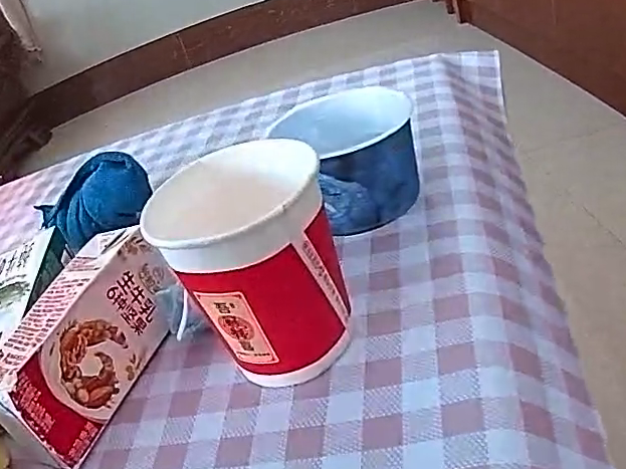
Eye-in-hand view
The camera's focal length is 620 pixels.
Looking at this image, is the red paper cup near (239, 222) too wide for a gripper whose fingers open to 30 mm? Answer yes or no.
Answer: yes
From the camera's view, to reach the red paper cup, which way must the blue bowl near (351, 177) travel horizontally?
Answer: left
